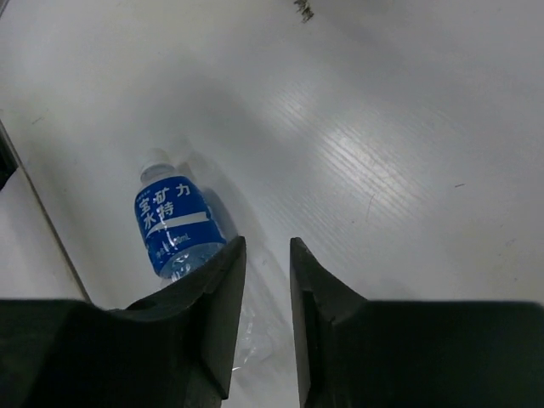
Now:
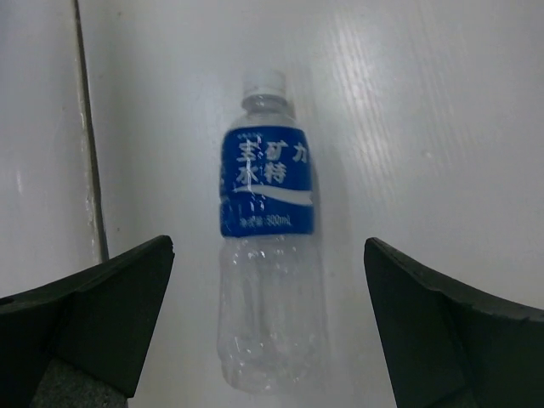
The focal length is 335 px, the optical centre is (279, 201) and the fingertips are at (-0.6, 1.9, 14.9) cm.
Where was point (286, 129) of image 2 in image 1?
[166, 180]
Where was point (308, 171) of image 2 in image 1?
[198, 198]
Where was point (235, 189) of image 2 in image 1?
[147, 235]
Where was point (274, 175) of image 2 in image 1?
[166, 211]
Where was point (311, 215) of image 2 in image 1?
[212, 226]
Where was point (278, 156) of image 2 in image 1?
[164, 198]
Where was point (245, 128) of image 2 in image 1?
[139, 193]
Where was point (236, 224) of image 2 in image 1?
[156, 259]
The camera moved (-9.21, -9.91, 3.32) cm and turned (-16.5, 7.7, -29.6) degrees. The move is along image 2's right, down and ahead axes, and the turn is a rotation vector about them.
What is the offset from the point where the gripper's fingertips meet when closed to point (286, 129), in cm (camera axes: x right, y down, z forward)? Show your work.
Match in image 1: (166, 180)
Lens distortion: small
With the camera's turn undone = (166, 180) rotated by (16.5, -7.7, 29.6) degrees = (158, 3)
Disparity in x = 158 - 286 = -128 px
Pixels from centre = 158 - 279 = -121 px
Depth = (focal length · move right - pixels from centre · move ahead) / disparity = (335 · (-9.21) - (-121) · 3.32) / (-128) = (-3085.35 - (-401.72)) / (-128) = -2683.63 / (-128) = 21.0 cm
Right of the camera = (x - centre x) · depth / focal length = (286 - 279) · 21.0 / 335 = 0.4 cm
Down from the camera = (y - centre y) · depth / focal length = (129 - 201) · 21.0 / 335 = -4.5 cm
Offset = (right, down, depth) - fingertips = (0.4, -4.5, 21.0) - (-0.6, 1.9, 14.9) = (1.0, -6.4, 6.1) cm
If I closed now, would that point be between the fingertips? no
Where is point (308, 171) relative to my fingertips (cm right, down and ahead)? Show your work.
Match in image 1: (198, 198)
Lens distortion: small
With the camera's turn undone = (198, 198) rotated by (16.5, -7.7, 29.6) degrees = (183, 43)
Disparity in y = 43 - 171 = -128 px
Pixels from centre = 43 - 201 = -158 px
Depth = (focal length · move down - pixels from centre · move ahead) / disparity = (335 · (-9.91) - (-158) · 3.32) / (-128) = (-3319.85 - (-524.56)) / (-128) = -2795.29 / (-128) = 21.8 cm
Right of the camera = (x - centre x) · depth / focal length = (308 - 279) · 21.8 / 335 = 1.9 cm
Down from the camera = (y - centre y) · depth / focal length = (171 - 201) · 21.8 / 335 = -2.0 cm
Offset = (right, down, depth) - fingertips = (1.9, -2.0, 21.8) - (-0.6, 1.9, 14.9) = (2.5, -3.9, 6.9) cm
If I closed now, would that point be between the fingertips? no
